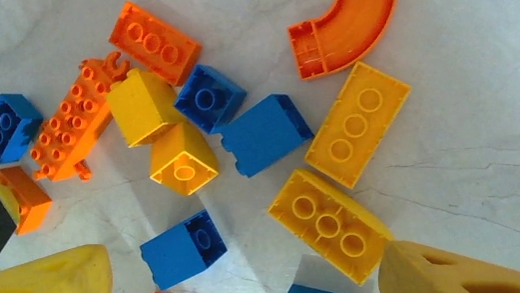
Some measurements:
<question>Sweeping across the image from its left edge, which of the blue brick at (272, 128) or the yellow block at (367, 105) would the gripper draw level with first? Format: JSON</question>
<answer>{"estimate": "the blue brick"}</answer>
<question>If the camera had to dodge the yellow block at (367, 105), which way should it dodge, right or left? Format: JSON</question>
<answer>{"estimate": "left"}</answer>
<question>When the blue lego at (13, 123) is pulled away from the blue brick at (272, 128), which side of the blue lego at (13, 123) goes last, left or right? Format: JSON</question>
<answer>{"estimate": "right"}</answer>
